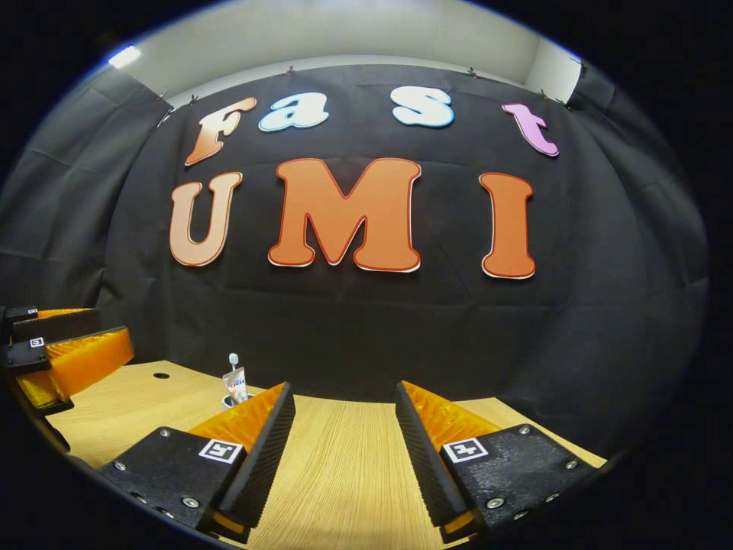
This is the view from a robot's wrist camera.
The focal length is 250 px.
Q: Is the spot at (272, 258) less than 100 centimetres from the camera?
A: yes
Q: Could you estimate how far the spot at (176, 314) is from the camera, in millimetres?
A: 617 millimetres
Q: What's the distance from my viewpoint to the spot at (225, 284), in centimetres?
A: 59.5 centimetres
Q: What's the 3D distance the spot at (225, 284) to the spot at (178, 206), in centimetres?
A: 38.3 centimetres
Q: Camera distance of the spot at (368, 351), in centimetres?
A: 56.7 centimetres
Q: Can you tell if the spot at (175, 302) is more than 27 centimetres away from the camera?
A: yes
